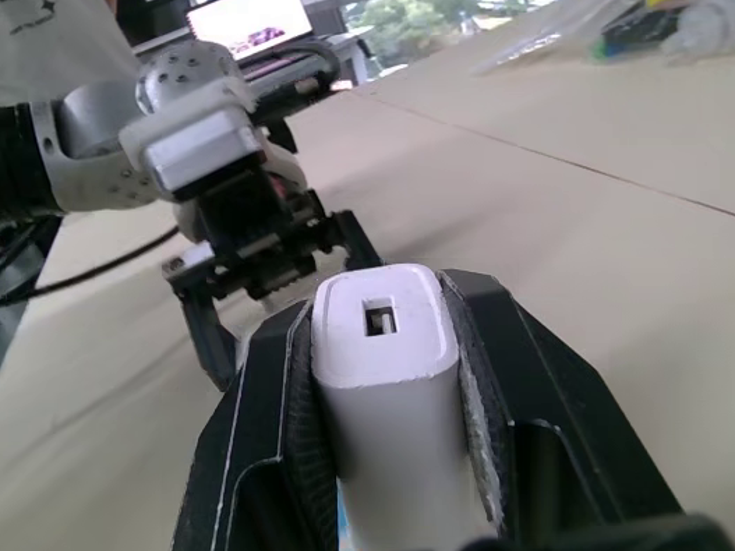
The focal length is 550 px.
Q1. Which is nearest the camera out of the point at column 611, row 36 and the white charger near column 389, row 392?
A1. The white charger near column 389, row 392

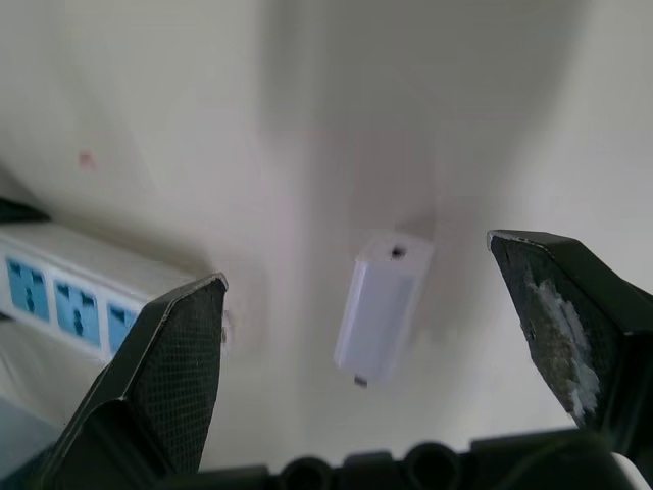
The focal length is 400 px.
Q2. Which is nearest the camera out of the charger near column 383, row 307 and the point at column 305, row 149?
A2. The charger near column 383, row 307

